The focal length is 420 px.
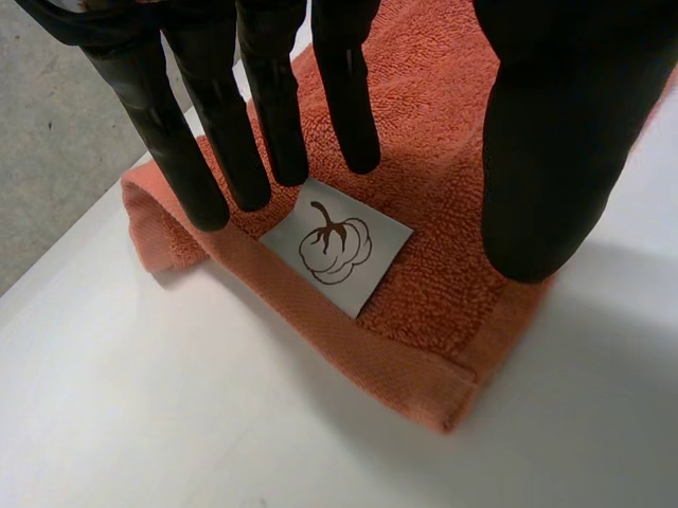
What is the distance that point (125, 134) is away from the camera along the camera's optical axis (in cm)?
54.6

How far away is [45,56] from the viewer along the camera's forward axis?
0.479 m

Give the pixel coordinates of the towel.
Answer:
(424, 212)

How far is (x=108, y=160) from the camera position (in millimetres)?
541

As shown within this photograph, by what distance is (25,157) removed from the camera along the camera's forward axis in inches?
19.42

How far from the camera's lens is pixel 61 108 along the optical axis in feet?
1.643

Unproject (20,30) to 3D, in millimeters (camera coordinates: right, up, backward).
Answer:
(-356, 254, -460)

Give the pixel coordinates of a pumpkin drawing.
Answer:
(336, 243)

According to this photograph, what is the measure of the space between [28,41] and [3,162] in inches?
5.51

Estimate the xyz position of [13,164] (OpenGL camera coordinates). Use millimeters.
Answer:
(-388, 111, -489)

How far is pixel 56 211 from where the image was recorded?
0.524 m

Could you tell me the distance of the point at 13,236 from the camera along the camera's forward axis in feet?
1.670

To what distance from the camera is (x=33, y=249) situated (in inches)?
20.56
